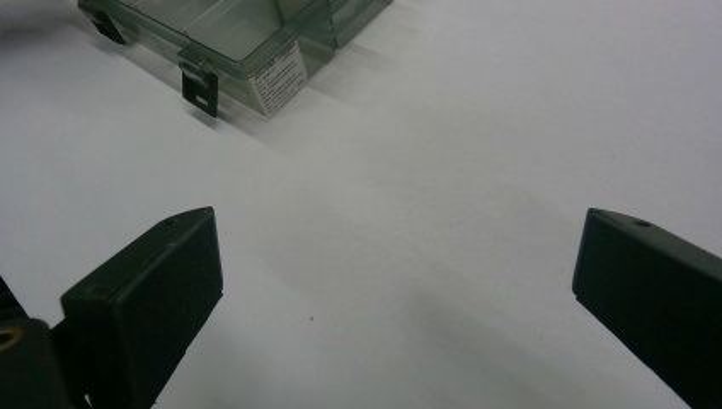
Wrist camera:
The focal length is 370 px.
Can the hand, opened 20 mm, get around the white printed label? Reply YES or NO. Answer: NO
